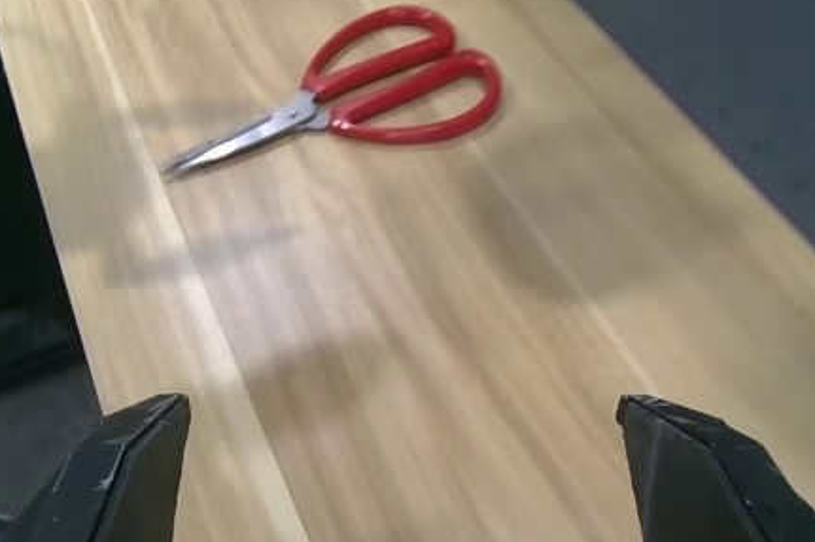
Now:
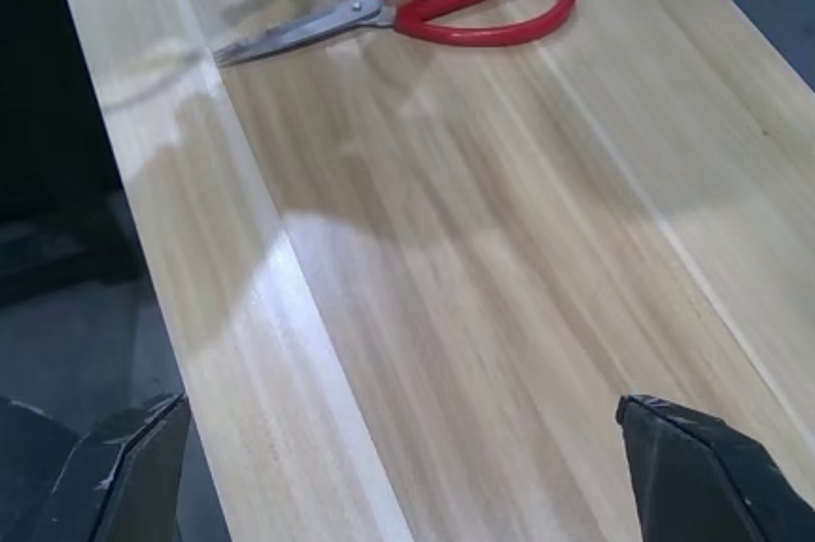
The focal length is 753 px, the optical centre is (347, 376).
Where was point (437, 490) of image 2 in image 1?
out of view
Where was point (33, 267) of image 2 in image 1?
[22, 356]
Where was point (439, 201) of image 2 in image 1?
[373, 298]
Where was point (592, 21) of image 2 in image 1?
[519, 113]
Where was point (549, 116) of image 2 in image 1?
[479, 207]
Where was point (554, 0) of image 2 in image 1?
[481, 95]
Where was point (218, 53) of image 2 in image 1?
[162, 166]
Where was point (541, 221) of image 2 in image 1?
[473, 313]
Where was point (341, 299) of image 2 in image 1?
[277, 402]
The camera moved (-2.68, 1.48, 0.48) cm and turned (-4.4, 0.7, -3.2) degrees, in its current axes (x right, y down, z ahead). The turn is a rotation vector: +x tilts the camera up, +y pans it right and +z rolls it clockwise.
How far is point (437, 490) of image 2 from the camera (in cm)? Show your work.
In image 1: out of view, so can't triangulate
Depth ≈ 24.2 cm
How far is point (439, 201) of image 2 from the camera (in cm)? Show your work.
In image 1: (373, 298)
Lens distortion: small
With the camera's turn undone = (373, 298) rotated by (4.4, -0.7, 3.2) degrees = (370, 240)
Shift in x = 370 - 439 = -69 px
Pixels from centre = 370 - 347 = 23 px
Depth = (focal length * move right - pixels from centre * move ahead) / shift = (753 * (-2.68) - 23 * 0.48) / (-69) = (-2018.04 - 11.04) / (-69) = -2029.08 / (-69) = 29.4 cm
